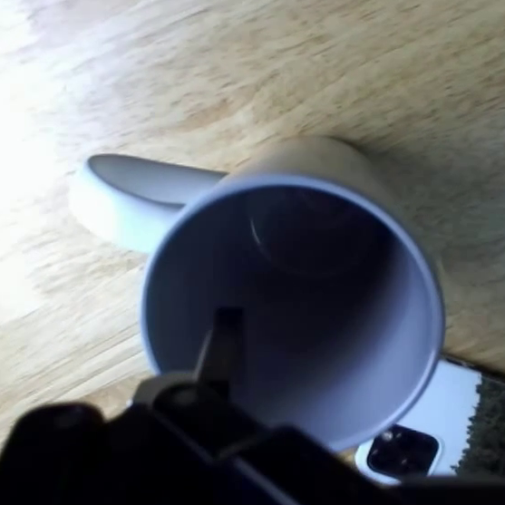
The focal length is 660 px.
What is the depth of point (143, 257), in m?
0.316
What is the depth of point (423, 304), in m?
0.195
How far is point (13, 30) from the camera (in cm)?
28.6
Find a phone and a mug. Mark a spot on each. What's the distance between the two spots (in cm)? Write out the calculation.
Phone: pixel (491, 423), depth ≈ 32.3 cm
Mug: pixel (277, 239), depth ≈ 30.6 cm
Gap across the image ≈ 13.6 cm
Depth gap = 32.3 - 30.6 = 1.7 cm
Total distance = √(gap across the image² + depth gap²) = √(13.6² + 1.7²) = 13.7 cm
